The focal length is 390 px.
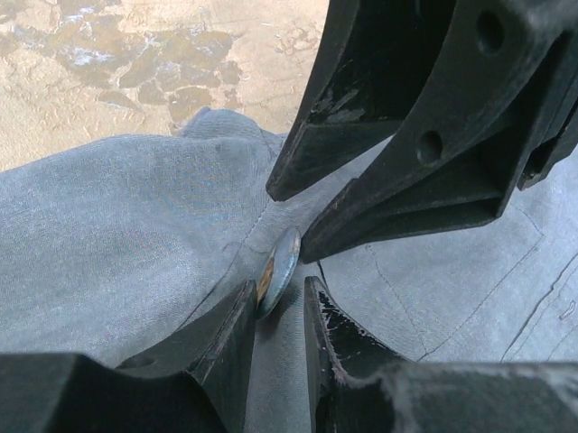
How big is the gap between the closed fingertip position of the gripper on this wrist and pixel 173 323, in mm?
43

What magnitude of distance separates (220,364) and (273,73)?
0.720ft

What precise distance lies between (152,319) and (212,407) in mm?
86

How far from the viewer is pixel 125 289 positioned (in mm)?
153

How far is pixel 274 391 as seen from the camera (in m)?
0.153

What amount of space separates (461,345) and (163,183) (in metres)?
0.158

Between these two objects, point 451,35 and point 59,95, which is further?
point 59,95

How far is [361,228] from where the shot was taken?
0.143m

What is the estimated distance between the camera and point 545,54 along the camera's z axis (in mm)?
73

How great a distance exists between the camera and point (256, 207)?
192 millimetres

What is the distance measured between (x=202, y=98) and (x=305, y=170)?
10.5 centimetres

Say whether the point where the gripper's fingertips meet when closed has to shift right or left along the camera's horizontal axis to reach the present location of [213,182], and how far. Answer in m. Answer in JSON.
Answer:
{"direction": "left", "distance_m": 0.032}

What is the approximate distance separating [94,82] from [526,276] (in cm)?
27.3

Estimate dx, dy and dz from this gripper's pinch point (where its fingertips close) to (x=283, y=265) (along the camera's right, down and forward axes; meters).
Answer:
(0.001, -0.007, 0.007)

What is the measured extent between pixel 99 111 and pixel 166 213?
90 mm

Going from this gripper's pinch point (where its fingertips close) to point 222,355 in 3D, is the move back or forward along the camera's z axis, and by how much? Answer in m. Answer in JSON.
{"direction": "back", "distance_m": 0.069}

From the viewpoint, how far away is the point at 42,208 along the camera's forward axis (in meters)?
0.150

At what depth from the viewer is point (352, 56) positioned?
0.126 metres

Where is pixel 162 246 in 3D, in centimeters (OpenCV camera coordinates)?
(-5.2, 1.2, 15.9)

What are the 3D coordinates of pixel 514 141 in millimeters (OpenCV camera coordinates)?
(61, -20, 102)

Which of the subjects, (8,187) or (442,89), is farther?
(8,187)

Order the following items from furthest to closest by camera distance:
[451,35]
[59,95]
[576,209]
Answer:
[576,209] → [59,95] → [451,35]

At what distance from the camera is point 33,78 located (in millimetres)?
215

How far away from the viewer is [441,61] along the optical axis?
87 mm

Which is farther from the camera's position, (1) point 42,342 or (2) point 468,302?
(2) point 468,302

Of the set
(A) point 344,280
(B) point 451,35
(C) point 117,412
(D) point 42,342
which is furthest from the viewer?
(A) point 344,280

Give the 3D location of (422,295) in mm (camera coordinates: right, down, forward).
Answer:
(68, 40, 196)
